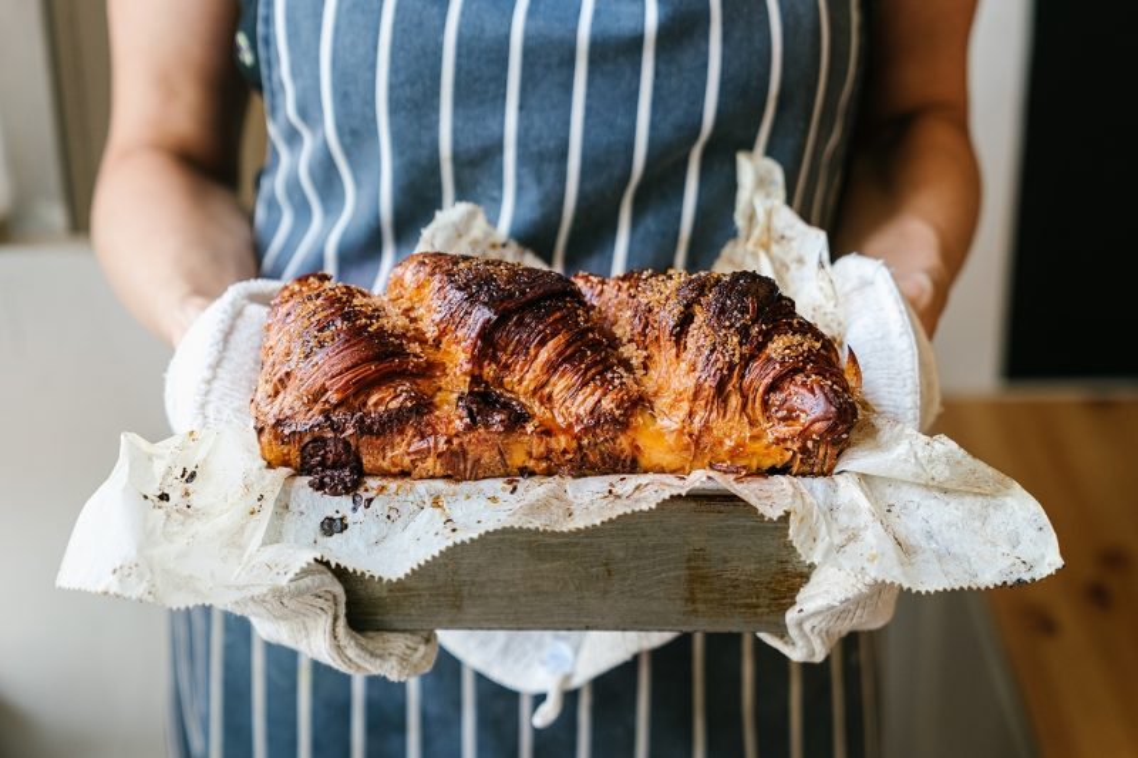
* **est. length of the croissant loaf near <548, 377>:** 22.5 cm
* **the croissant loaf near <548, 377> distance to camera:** 66.5 cm
